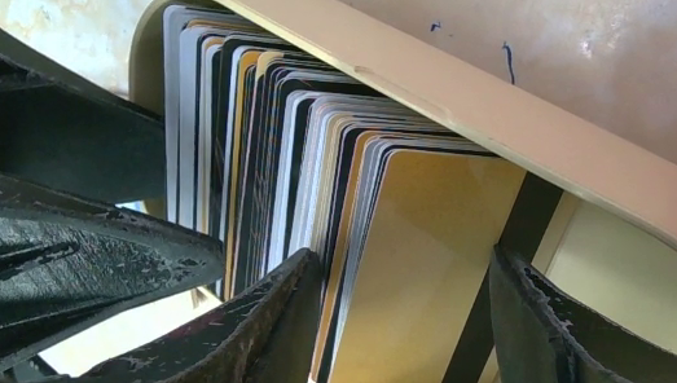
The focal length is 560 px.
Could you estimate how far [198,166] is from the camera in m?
0.171

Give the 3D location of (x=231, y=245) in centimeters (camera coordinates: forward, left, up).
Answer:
(17.4, 3.1, -1.6)

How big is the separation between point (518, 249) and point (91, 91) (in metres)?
0.130

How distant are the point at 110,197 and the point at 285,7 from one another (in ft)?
0.287

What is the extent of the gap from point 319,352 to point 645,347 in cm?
9.8

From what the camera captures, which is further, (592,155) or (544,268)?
(544,268)

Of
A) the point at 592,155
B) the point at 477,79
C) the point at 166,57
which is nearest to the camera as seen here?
the point at 592,155

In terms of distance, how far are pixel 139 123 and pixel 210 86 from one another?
0.115 ft

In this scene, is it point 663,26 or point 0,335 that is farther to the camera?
point 0,335

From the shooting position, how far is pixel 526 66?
14.3 cm

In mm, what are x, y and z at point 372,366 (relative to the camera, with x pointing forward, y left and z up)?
(158, -10, -49)

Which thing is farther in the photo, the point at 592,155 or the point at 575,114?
the point at 575,114

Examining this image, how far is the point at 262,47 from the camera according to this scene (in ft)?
0.488

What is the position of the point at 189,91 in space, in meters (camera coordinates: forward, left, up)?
(0.162, 0.040, 0.028)

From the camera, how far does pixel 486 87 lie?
0.130 m

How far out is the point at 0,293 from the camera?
0.144 m

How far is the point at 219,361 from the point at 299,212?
7.3 cm

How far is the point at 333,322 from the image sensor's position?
0.498 ft

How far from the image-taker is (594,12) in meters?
0.128

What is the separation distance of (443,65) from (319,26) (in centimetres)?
3.3

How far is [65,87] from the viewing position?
16.8cm

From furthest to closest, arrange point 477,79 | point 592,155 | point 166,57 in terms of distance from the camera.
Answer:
point 166,57 → point 477,79 → point 592,155

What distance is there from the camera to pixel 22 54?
6.60 inches
